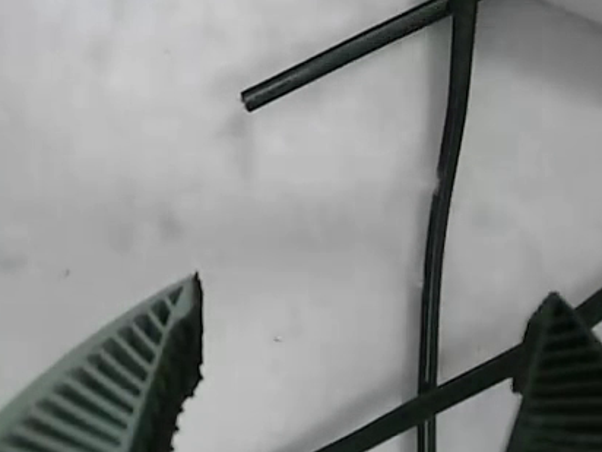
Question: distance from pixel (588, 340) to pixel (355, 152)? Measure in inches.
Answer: 2.3

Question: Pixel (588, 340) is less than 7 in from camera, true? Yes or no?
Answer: Yes

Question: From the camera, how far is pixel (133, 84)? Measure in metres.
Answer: 0.146

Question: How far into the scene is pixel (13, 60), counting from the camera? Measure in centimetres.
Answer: 14.5

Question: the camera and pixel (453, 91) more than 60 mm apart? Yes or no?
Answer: Yes

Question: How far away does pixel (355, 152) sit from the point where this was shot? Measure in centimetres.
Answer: 14.8

